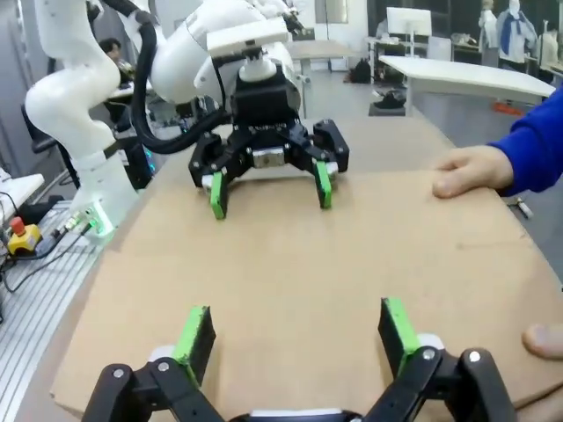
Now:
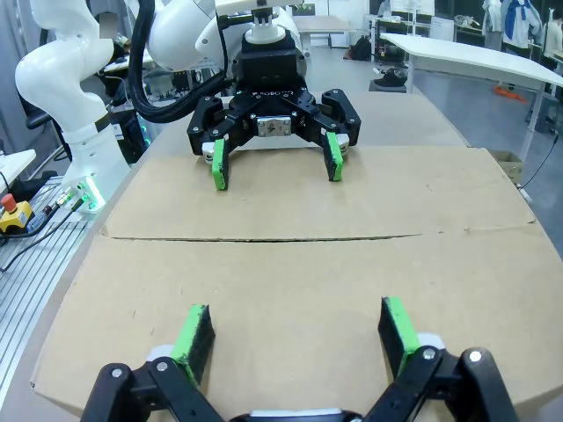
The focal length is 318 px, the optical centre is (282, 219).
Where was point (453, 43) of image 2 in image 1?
[450, 63]
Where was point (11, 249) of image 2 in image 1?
[20, 271]
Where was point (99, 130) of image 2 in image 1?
[107, 157]
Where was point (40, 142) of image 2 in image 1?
[45, 166]
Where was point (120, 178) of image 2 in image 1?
[128, 204]
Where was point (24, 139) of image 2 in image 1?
[28, 162]
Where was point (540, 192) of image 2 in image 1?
[540, 205]
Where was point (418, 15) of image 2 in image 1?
[415, 35]
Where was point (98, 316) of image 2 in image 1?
[117, 331]
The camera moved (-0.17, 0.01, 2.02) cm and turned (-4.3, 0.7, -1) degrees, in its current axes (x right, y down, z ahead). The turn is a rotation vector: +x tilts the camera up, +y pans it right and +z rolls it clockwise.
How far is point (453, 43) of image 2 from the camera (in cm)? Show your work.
In image 1: (450, 63)
Lens distortion: too large to triangulate
Depth by eye: about 144.1 cm
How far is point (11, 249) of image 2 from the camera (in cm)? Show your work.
In image 1: (20, 271)
Lens distortion: too large to triangulate
Depth by eye: about 57.3 cm
